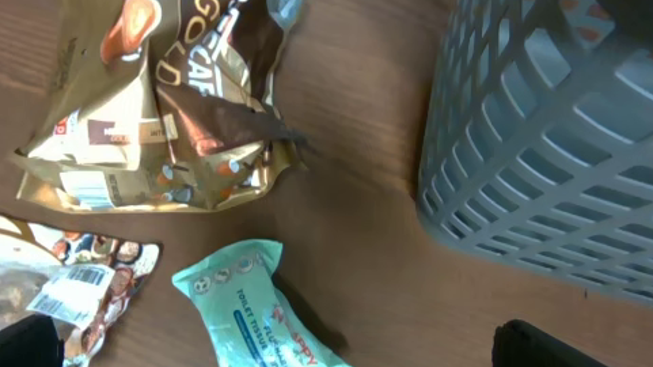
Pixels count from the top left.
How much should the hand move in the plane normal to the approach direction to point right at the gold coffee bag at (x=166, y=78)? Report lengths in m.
left: 0.076 m / up: 0.005 m
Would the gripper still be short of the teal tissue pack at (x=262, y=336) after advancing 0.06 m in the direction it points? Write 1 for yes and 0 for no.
1
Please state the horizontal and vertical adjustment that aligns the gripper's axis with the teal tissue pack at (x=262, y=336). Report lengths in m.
left: 0.008 m / down: 0.131 m
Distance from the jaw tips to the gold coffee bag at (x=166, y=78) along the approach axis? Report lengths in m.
around 0.236 m
